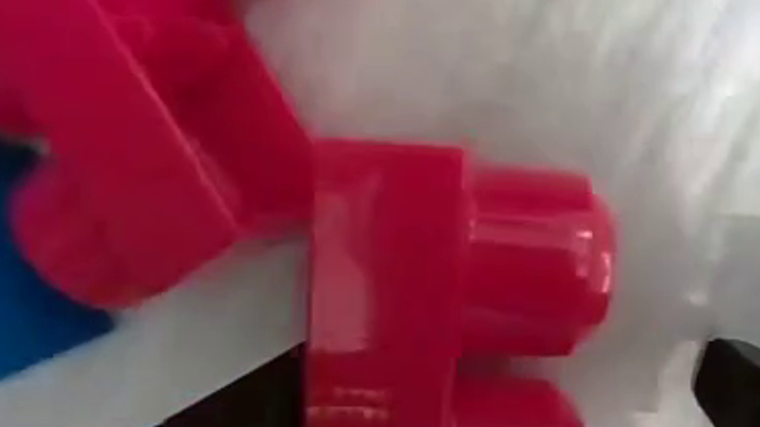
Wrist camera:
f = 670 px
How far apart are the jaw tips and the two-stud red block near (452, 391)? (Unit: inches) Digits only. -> 1.1
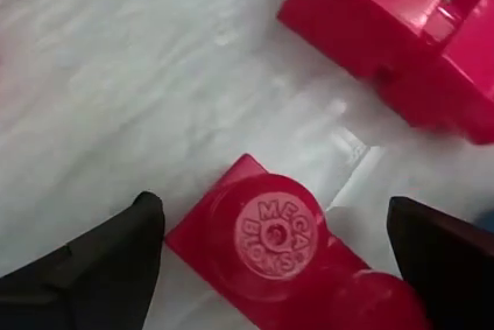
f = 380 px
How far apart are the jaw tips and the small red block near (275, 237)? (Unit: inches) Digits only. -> 1.0
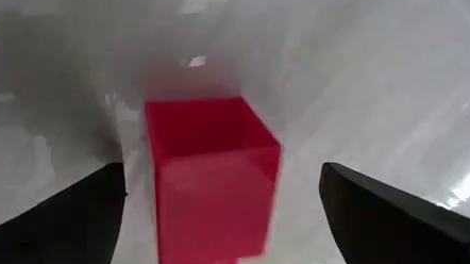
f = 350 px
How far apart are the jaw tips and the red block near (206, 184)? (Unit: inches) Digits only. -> 0.9
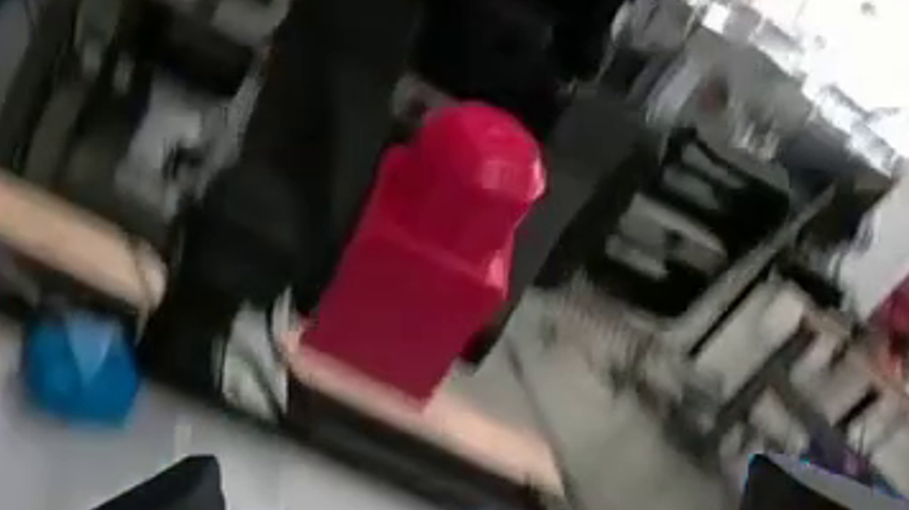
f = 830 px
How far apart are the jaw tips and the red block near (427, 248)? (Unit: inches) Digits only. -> 2.1
